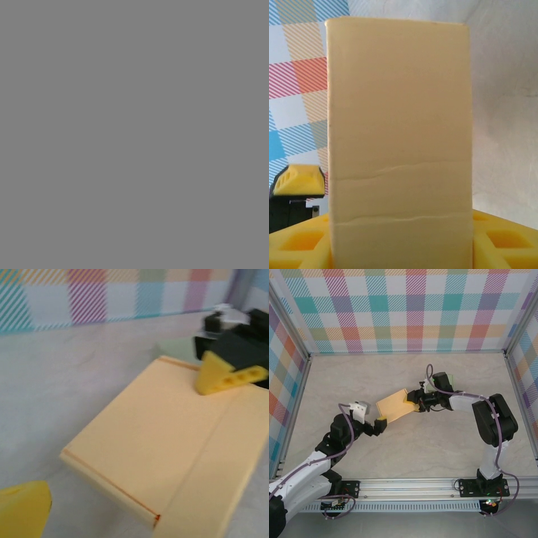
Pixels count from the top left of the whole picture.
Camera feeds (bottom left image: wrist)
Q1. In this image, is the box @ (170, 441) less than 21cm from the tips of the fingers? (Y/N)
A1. Y

